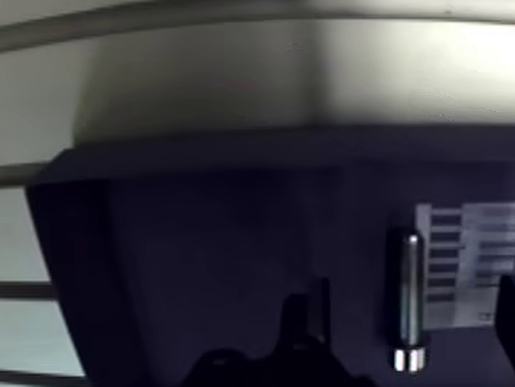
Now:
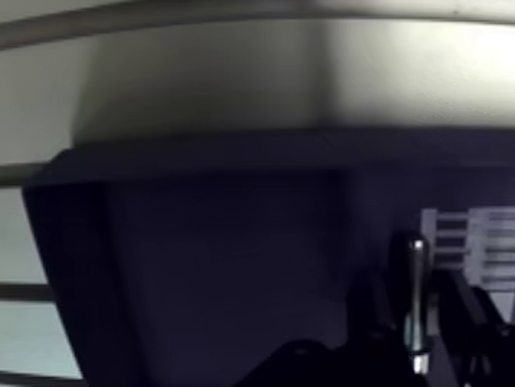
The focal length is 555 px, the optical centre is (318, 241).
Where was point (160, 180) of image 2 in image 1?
[159, 179]
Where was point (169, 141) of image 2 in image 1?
[167, 141]
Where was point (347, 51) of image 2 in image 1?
[339, 50]
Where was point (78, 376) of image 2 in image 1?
[81, 373]
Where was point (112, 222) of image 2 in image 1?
[113, 220]
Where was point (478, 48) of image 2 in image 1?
[469, 46]
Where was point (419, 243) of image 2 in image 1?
[414, 238]
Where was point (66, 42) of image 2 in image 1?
[67, 44]
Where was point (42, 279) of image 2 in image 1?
[45, 277]
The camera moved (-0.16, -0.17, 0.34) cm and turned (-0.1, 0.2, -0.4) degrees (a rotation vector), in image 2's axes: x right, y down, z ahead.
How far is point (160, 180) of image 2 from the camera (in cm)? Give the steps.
Match in image 1: (159, 179)
Lens distortion: too large to triangulate
Depth by eye ≈ 17.0 cm
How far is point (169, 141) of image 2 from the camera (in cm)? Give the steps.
Match in image 1: (167, 141)
Lens distortion: too large to triangulate
Depth by eye ≈ 16.2 cm
